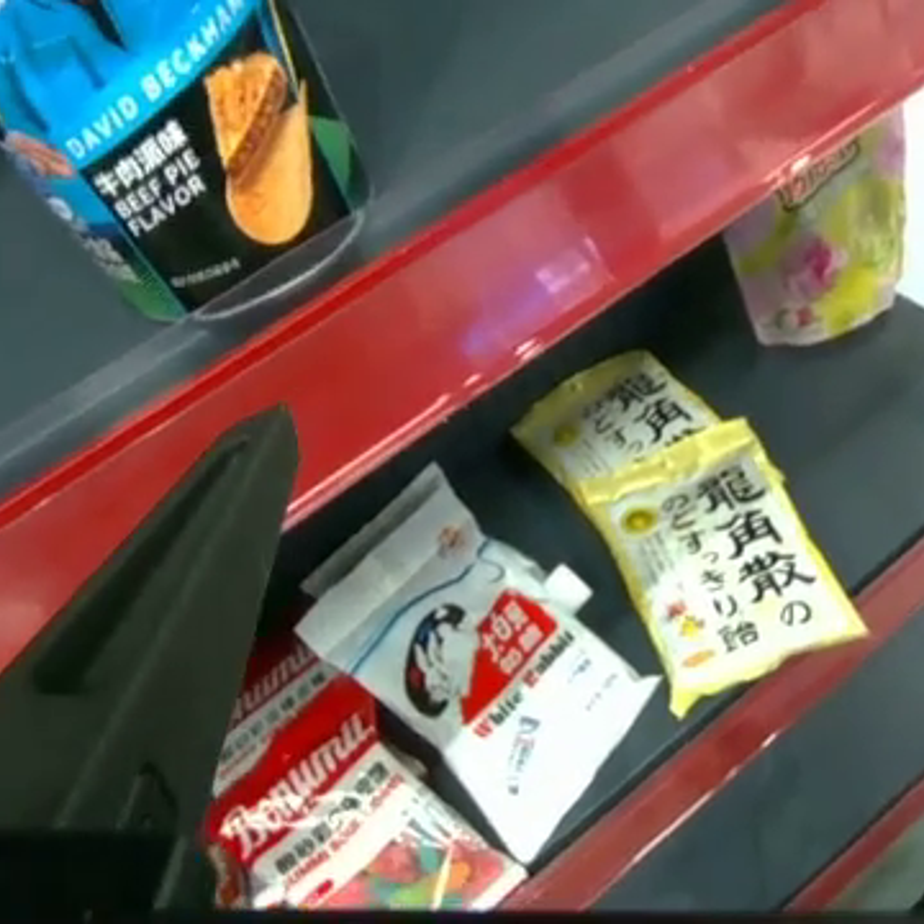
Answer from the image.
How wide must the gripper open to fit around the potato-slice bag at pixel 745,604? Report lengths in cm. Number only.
12.5
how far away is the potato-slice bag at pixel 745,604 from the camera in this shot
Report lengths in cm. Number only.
55.5
